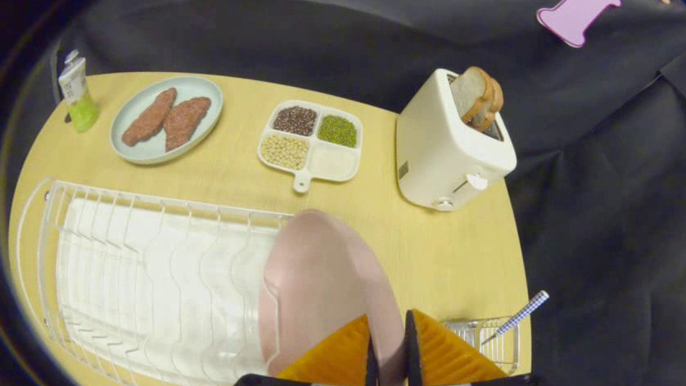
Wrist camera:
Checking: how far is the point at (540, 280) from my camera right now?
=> 67.3 cm from the camera.
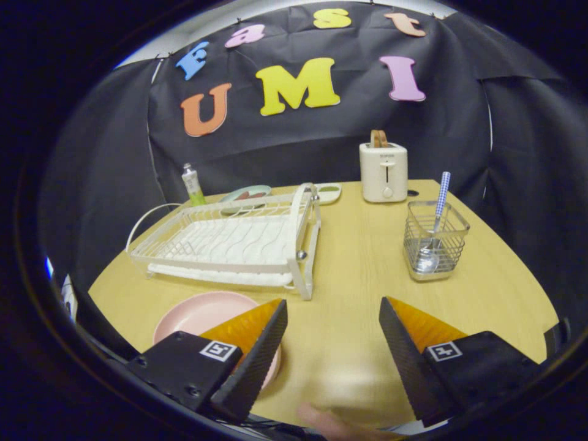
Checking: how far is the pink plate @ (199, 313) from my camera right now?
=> 24.6 cm from the camera.
